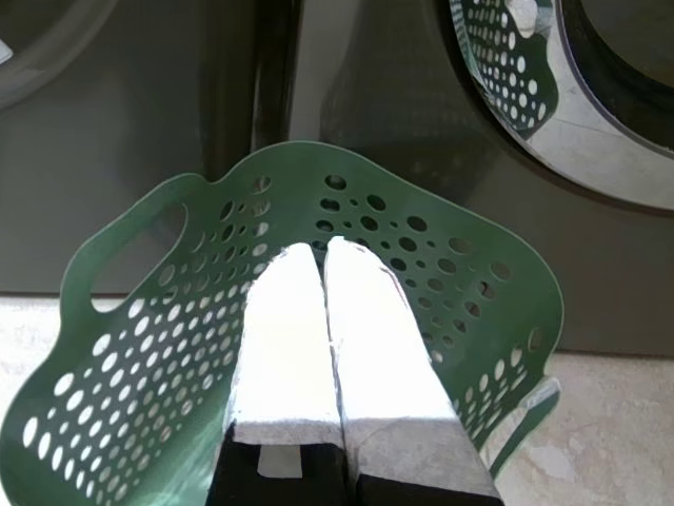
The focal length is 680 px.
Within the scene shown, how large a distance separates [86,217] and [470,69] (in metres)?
0.40

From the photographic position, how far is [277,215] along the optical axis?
620 mm

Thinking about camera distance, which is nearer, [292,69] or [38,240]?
[292,69]

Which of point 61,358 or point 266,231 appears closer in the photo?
point 61,358

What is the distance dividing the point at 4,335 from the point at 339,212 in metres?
0.42

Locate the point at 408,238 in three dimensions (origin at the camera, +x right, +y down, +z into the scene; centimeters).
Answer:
(6.1, -1.3, 61.7)

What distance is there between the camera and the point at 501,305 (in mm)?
587

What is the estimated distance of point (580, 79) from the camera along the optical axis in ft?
1.63

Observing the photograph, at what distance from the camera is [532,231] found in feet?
2.11

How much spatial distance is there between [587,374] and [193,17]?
0.62 meters

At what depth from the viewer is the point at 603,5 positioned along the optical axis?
46.1 centimetres

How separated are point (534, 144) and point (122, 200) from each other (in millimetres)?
375

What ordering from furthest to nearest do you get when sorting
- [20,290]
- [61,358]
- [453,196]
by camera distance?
1. [20,290]
2. [453,196]
3. [61,358]

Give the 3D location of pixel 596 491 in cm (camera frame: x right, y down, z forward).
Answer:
(28.2, 26.1, 76.9)

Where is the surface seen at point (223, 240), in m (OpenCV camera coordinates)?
(-0.098, -0.011, 0.584)

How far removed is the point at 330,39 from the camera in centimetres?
50.9

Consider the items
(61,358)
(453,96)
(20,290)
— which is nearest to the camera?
(61,358)

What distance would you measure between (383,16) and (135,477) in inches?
18.77

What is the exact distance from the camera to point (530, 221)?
24.97 inches

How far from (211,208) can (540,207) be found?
28.6 cm

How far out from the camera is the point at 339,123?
0.57 meters

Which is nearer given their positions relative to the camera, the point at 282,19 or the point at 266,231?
the point at 282,19

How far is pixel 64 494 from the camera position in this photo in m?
0.51
